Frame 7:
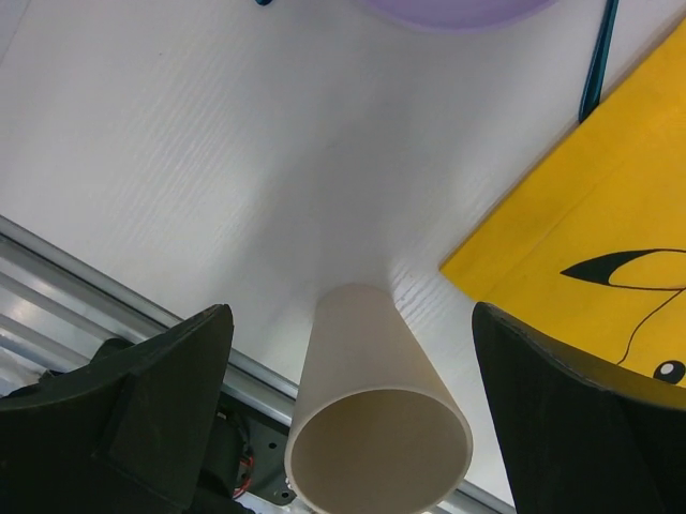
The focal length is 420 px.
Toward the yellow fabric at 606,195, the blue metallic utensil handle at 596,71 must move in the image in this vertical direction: down.
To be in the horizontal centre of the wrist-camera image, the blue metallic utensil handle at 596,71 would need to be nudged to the left.
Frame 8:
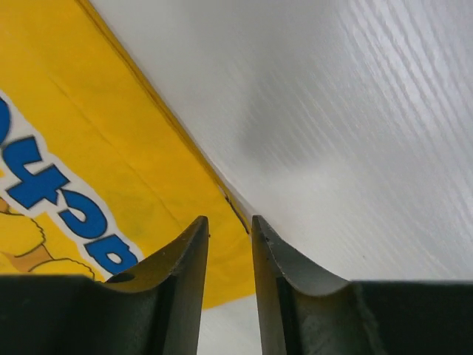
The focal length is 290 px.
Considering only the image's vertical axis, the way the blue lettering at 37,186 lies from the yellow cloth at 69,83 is down.
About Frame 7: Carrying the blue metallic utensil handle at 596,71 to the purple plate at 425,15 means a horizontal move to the left in the frame.
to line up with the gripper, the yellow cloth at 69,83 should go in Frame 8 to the right.
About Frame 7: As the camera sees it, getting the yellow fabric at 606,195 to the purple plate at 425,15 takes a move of 5.2 in left, 3.8 in up and 1.8 in back.
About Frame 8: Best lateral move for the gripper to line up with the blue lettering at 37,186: left.
